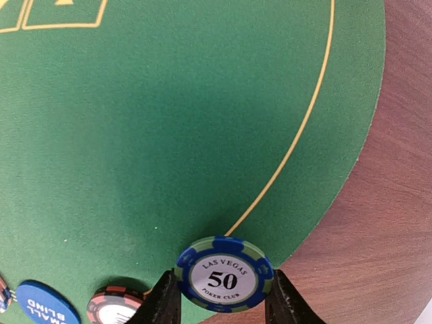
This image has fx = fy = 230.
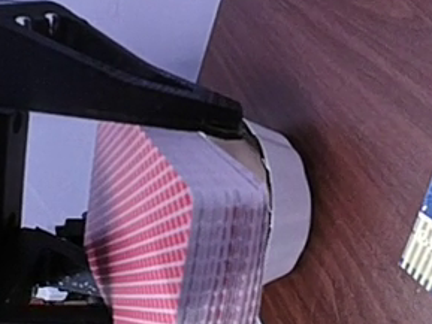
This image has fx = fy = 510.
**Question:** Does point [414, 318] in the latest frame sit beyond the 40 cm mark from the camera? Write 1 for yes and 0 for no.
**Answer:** 0

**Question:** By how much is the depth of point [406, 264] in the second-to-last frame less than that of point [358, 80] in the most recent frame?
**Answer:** 17.9 cm

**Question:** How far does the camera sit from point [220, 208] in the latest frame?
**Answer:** 9.2 cm

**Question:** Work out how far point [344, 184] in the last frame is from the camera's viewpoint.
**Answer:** 32.9 cm

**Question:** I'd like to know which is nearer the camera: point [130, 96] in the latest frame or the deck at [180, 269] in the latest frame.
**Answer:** The deck at [180, 269] in the latest frame

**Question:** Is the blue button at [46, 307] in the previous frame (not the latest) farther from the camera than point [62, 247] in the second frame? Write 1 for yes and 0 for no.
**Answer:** 0

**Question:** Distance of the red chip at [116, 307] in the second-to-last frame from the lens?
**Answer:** 9.0 cm

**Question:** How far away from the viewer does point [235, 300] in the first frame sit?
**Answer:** 8.6 cm

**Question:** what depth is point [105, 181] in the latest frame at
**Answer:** 15.4 cm

